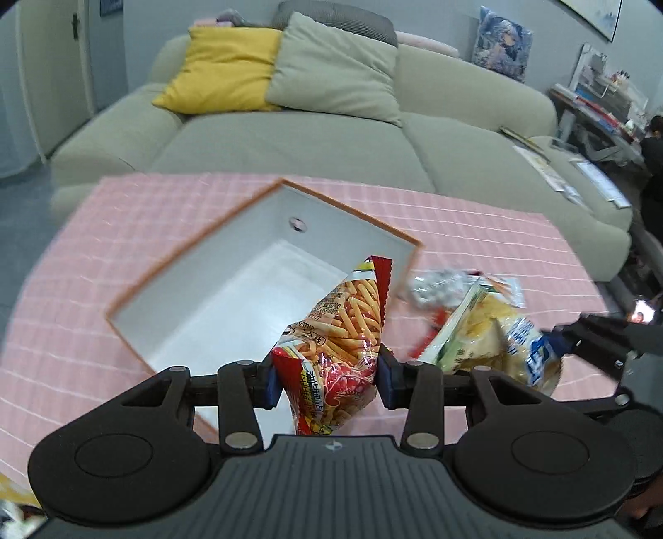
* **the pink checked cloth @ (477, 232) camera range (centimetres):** 58
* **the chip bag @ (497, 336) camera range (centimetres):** 18
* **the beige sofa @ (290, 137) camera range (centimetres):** 73
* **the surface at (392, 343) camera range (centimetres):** 39
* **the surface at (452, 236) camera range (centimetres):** 55
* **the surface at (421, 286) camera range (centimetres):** 43
